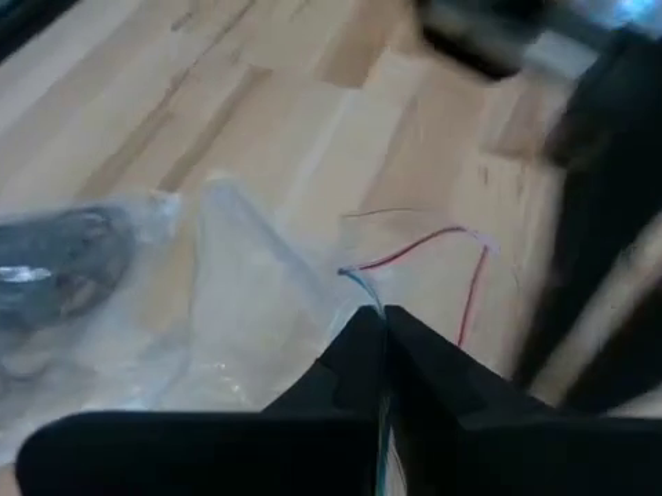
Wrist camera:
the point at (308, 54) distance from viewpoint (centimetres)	35.3
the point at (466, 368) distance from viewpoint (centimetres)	7.2
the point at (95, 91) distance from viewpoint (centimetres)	32.8
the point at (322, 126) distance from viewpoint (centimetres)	31.1
